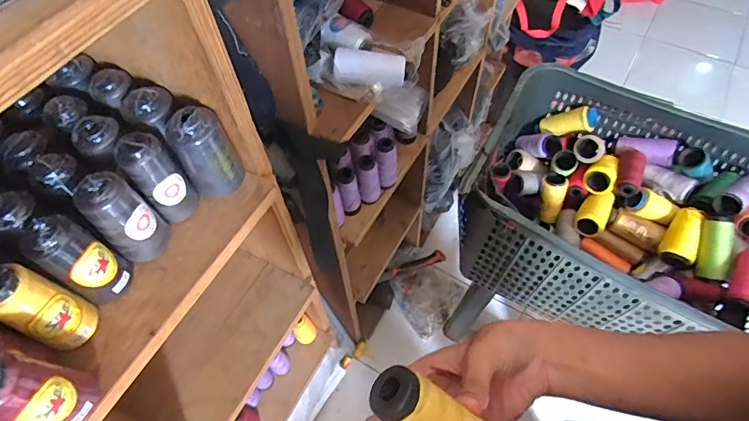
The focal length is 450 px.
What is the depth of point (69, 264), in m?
0.40
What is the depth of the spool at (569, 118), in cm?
94.9
